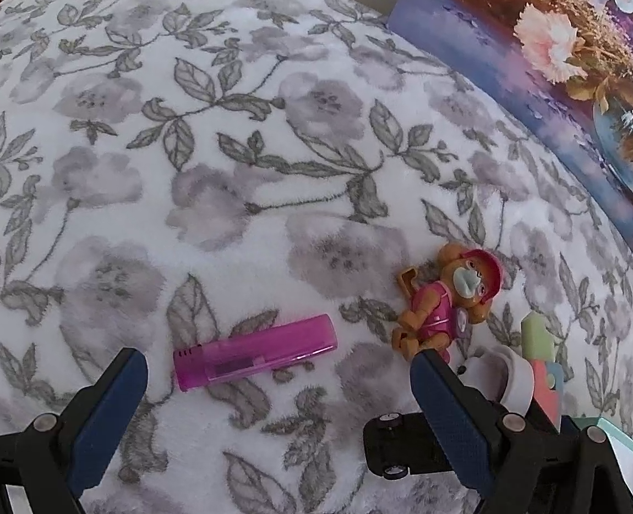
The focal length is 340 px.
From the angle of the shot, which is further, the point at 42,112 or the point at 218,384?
the point at 42,112

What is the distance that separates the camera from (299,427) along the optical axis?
0.16 m

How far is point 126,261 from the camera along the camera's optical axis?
16.0 cm

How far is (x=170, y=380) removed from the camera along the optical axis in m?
0.15

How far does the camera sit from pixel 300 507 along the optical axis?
0.463ft

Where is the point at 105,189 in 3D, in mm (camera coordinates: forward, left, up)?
(170, 124, 41)

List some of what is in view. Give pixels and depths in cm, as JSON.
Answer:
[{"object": "pup figurine", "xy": [449, 304], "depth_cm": 17.5}, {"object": "pink lighter", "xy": [256, 359], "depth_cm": 15.5}, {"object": "black toy car", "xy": [405, 450], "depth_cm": 14.1}]

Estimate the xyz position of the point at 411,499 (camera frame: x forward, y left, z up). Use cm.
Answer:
(15.4, -6.0, -14.0)

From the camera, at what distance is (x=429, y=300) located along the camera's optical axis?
0.17 meters

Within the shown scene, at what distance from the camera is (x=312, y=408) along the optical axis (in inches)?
6.33

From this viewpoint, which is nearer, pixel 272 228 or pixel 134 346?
pixel 134 346

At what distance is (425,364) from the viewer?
0.11m

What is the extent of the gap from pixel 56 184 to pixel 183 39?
16.3 cm

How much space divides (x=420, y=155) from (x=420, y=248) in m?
0.08

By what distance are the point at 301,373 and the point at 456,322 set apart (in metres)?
0.09

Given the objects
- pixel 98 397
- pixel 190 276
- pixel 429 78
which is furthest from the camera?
pixel 429 78

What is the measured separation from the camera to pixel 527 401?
0.14 meters

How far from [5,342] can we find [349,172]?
0.779ft
